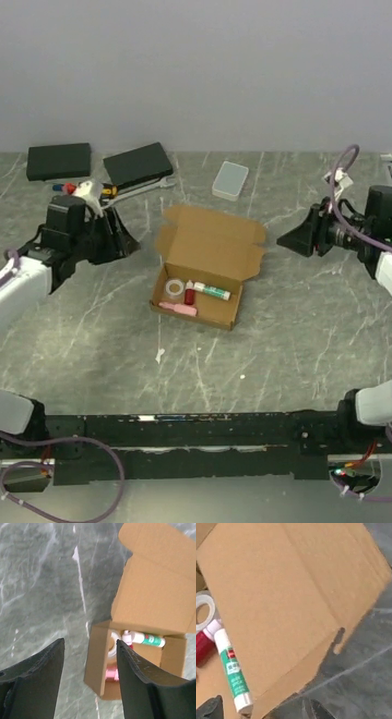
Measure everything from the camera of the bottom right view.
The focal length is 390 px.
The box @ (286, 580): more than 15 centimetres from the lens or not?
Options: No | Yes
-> Yes
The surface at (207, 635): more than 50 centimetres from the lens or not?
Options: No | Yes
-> No
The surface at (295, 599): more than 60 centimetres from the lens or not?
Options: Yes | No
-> No
